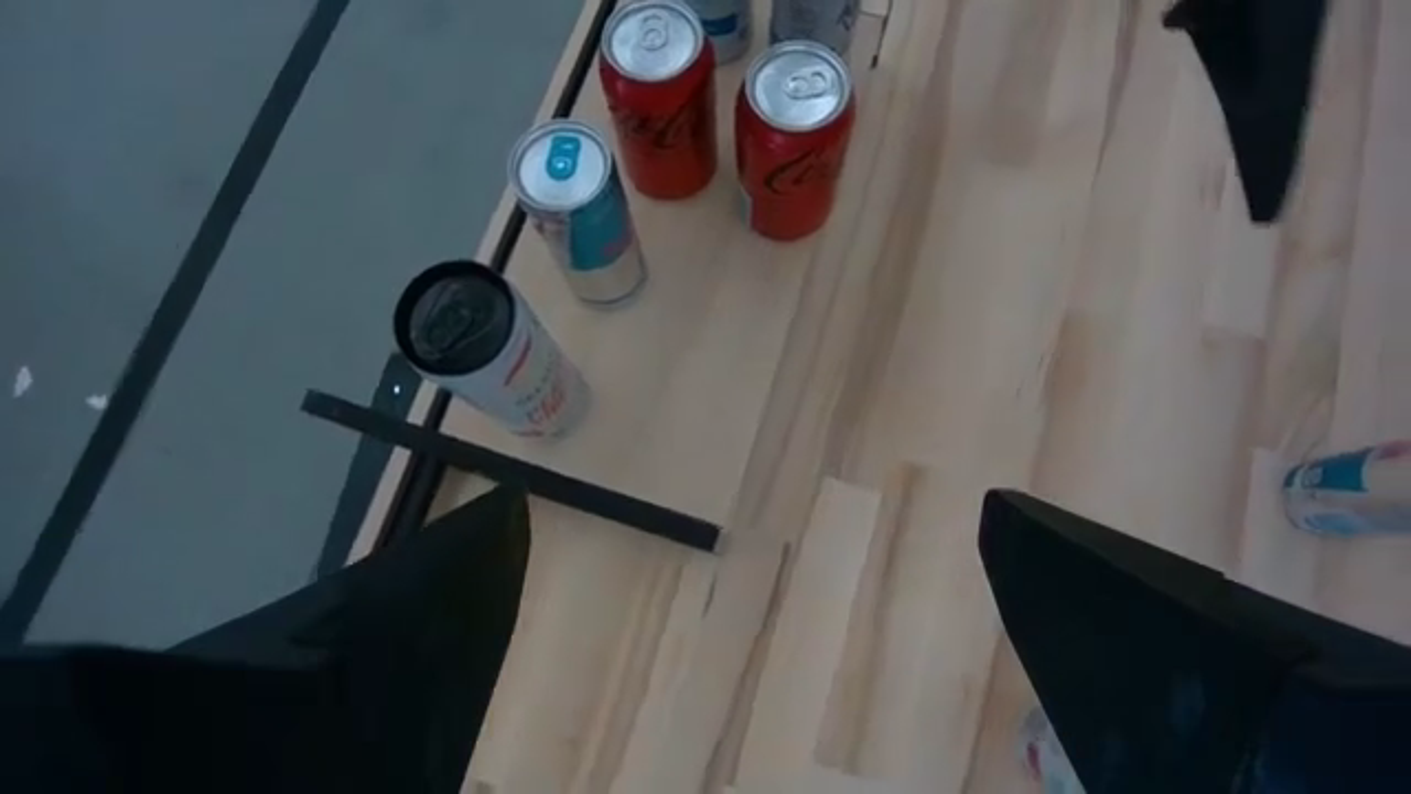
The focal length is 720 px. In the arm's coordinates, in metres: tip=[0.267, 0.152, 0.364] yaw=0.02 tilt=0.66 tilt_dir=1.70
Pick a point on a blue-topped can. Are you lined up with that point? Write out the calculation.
Blue-topped can: at (565, 179)
Where the gripper would land if lowered straight down: (777, 608)
Error right in the image ≈ -0.098 m
Error up in the image ≈ 0.198 m
Image right, in the arm's axes = (cos(yaw), sin(yaw)) = (cos(0.02), sin(0.02)) = (1.000, 0.020)
Image up, in the arm's axes = (-sin(yaw), cos(yaw)) = (-0.020, 1.000)
Move = error right × image right + error up × image up = -0.098 × (1.000, 0.020) + 0.198 × (-0.020, 1.000) = (-0.102, 0.196) m
New position = tip + move = (0.267, 0.152) + (-0.102, 0.196) = (0.165, 0.348) m
Length of the move = √((-0.102)² + 0.196²) = 0.221 m
Lined up (within 0.02 m)? 0.221 ≥ 0.02, so no
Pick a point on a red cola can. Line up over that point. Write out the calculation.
Red cola can: at (796, 109)
Where the gripper would land if lowered straight down: (777, 608)
Error right in the image ≈ 0.018 m
Error up in the image ≈ 0.243 m
Image right, in the arm's axes = (cos(yaw), sin(yaw)) = (cos(0.02), sin(0.02)) = (1.000, 0.020)
Image up, in the arm's axes = (-sin(yaw), cos(yaw)) = (-0.020, 1.000)
Move = error right × image right + error up × image up = 0.018 × (1.000, 0.020) + 0.243 × (-0.020, 1.000) = (0.013, 0.243) m
New position = tip + move = (0.267, 0.152) + (0.013, 0.243) = (0.280, 0.395) m
Length of the move = √(0.013² + 0.243²) = 0.243 m
Already lined up (within 0.02 m)? 0.243 ≥ 0.02, so no
